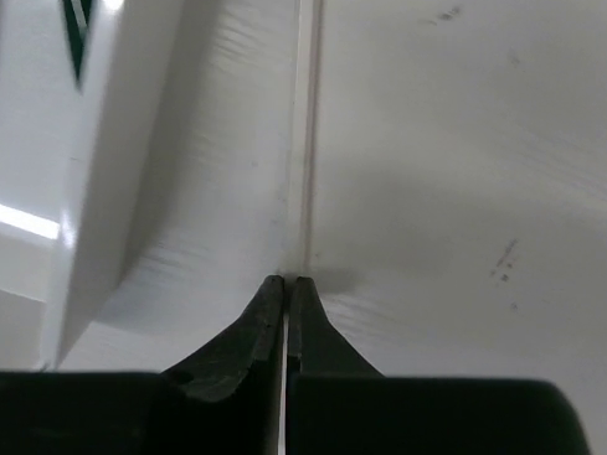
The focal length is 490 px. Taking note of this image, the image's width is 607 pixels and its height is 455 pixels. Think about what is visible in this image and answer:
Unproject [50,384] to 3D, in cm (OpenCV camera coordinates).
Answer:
(-1.7, 1.1, 3.3)

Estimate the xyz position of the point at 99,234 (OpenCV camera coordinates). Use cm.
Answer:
(-4.9, 0.2, 11.8)

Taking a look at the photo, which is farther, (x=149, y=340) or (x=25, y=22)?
(x=149, y=340)

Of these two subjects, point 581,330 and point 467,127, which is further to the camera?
point 581,330

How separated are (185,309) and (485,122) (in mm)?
105

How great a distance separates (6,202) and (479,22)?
0.138 metres

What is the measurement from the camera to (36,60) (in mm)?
124

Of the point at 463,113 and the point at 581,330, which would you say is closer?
the point at 463,113

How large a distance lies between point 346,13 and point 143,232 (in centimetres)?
8.4

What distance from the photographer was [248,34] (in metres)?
0.126

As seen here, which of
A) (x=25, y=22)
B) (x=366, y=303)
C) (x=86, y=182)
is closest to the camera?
(x=86, y=182)

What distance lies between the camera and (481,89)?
0.129m

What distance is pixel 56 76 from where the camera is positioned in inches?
4.92

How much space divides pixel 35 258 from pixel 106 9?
8.6cm

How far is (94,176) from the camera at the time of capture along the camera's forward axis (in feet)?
0.334

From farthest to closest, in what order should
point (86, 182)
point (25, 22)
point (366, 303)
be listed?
point (366, 303)
point (25, 22)
point (86, 182)

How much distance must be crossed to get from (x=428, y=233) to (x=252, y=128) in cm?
6.0

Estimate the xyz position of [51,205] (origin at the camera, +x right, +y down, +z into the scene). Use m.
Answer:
(-0.071, -0.006, 0.137)

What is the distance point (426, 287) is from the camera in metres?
0.150

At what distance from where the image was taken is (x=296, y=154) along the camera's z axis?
137 mm

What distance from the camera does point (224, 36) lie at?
126mm

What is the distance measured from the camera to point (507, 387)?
0.108 ft

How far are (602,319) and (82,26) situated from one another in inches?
6.70
